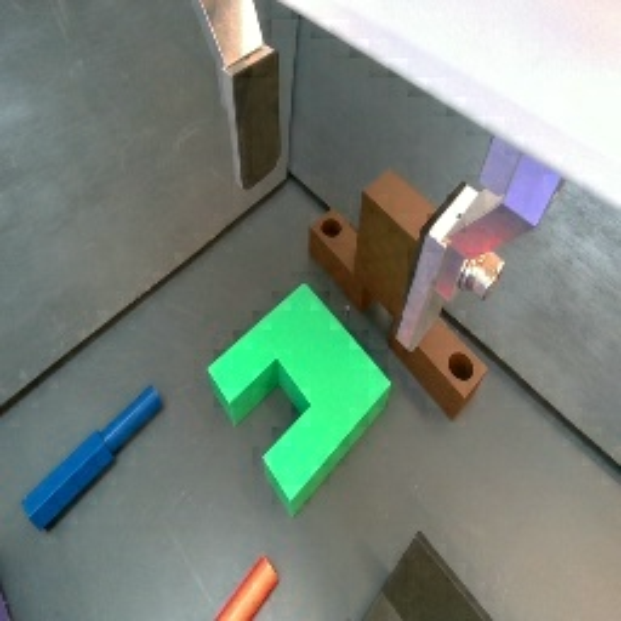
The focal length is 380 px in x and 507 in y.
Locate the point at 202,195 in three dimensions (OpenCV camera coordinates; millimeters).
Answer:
(-100, -88, 377)

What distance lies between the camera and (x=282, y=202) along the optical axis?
42.1 centimetres

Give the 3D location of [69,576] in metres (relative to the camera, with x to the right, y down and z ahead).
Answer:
(-0.156, 0.132, 0.251)

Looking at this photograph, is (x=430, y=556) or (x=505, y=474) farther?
(x=505, y=474)

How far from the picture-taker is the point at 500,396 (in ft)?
1.029

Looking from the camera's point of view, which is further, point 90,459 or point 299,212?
point 299,212

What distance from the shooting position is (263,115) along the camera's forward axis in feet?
0.536

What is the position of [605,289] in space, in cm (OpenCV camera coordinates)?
(23.0, -1.3, 28.6)

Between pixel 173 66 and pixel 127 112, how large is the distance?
0.057 meters

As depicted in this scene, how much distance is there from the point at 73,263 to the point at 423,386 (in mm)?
305

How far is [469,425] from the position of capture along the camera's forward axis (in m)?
0.302

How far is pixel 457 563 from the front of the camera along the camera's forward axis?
0.256m

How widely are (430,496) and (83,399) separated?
0.280m

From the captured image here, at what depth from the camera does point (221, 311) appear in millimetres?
352

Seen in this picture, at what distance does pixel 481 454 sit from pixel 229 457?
7.63 inches

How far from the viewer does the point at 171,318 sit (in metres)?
0.348

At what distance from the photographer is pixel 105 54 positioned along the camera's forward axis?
322 millimetres

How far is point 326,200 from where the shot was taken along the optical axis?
0.414m

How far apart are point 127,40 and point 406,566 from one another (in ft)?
1.253

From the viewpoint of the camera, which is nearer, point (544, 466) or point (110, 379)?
point (544, 466)

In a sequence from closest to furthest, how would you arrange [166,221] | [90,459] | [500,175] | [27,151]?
[500,175]
[90,459]
[27,151]
[166,221]

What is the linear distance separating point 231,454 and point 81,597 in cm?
11.6

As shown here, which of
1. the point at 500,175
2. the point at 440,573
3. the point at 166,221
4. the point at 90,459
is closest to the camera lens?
the point at 500,175
